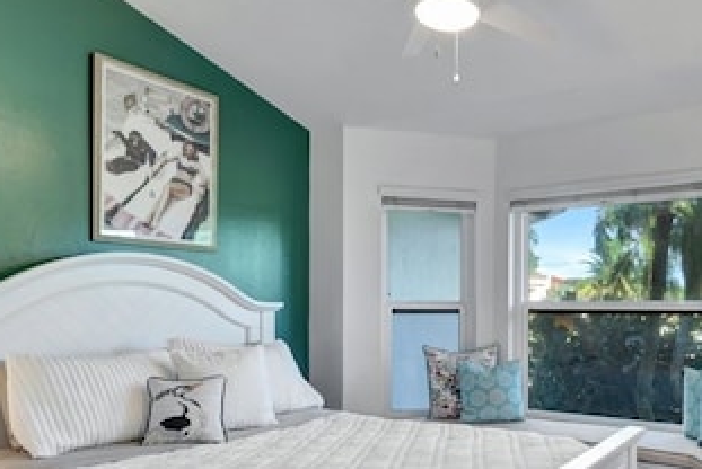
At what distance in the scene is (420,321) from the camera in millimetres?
4067

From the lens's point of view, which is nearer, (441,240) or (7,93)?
(7,93)

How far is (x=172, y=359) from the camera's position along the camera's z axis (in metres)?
2.90

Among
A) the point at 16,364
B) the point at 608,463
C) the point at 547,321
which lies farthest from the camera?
the point at 547,321

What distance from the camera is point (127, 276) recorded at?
311 cm

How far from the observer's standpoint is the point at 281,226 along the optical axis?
399 centimetres

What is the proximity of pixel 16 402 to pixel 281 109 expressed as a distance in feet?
7.43

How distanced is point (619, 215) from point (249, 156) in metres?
2.23

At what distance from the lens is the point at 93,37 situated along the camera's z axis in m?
3.23

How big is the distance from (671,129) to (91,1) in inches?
116

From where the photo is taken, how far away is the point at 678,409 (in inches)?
126

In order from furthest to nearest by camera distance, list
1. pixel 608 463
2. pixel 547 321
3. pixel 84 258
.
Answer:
pixel 547 321, pixel 84 258, pixel 608 463

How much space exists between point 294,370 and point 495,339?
54.3 inches

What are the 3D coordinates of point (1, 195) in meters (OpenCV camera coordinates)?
(-1.35, -0.13, 2.86)

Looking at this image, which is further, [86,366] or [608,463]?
[86,366]

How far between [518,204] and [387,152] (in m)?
0.90

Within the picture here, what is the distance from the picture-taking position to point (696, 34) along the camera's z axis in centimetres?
264

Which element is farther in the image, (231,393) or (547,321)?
(547,321)

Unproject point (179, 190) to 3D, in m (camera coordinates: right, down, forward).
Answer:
(-0.83, -0.20, 3.46)

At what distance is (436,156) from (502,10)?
194cm

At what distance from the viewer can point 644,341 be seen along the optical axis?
3391 millimetres

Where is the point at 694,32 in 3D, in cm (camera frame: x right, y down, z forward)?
(151, -89, 262)

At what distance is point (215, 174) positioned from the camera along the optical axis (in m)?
3.63
